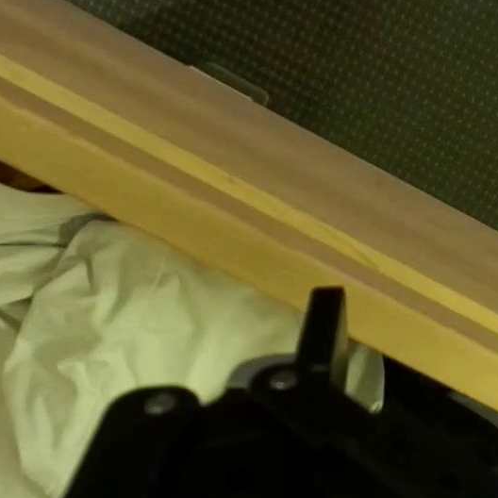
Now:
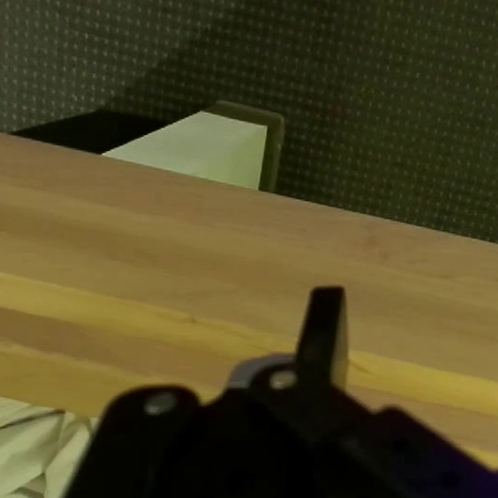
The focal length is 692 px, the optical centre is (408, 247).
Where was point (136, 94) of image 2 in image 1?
[129, 33]
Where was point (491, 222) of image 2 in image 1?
hidden
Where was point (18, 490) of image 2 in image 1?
out of view
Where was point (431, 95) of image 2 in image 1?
[416, 115]
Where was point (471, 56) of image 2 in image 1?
[462, 89]
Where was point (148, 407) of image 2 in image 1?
on the gripper
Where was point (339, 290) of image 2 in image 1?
on the gripper
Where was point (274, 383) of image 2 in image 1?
on the gripper
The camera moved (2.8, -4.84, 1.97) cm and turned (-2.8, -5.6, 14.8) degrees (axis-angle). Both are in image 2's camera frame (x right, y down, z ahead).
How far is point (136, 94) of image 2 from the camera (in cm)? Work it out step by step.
Match in image 1: (129, 33)
Lens distortion: small
Corrected for the turn = (129, 33) rotated by (2.8, 5.6, -14.8) degrees = (153, 73)
Shift in y = 73 - 94 = -21 px
Pixels from centre = 73 - 247 = -174 px
Depth = (focal length * move down - pixels from centre * move ahead) / shift = (692 * (-4.84) - (-174) * 1.97) / (-21) = (-3349.28 - (-342.78)) / (-21) = -3006.5 / (-21) = 143.2 cm
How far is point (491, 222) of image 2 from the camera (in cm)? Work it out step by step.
Match in image 1: hidden, so can't triangulate
Estimated depth ≈ 149.3 cm
